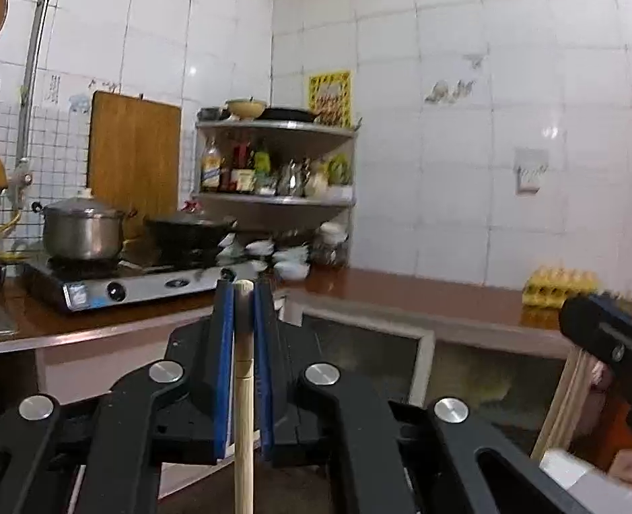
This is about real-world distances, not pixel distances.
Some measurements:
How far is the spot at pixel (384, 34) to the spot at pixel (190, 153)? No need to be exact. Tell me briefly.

Approximately 1.1m.

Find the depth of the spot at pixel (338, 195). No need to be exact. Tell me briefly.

1.9m from the camera.

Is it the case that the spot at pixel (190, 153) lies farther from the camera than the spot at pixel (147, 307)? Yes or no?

Yes.

